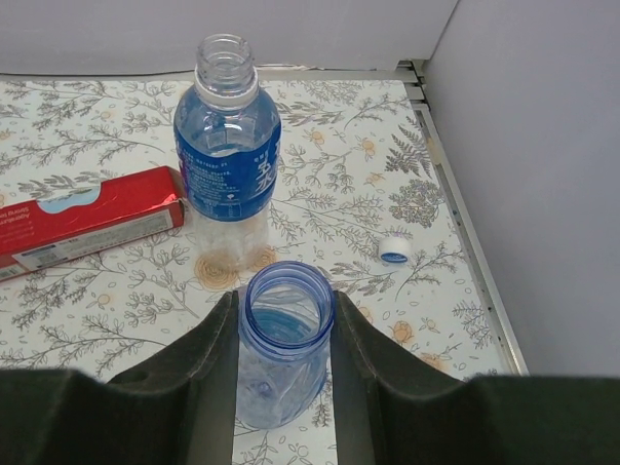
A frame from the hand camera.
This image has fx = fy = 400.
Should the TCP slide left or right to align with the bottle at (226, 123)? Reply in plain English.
It's left for the bottle at (226, 123).
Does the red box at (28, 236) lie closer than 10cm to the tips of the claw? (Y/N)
N
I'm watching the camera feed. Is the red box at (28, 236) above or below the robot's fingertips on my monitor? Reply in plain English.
In the shot, the red box at (28, 236) is above the robot's fingertips.
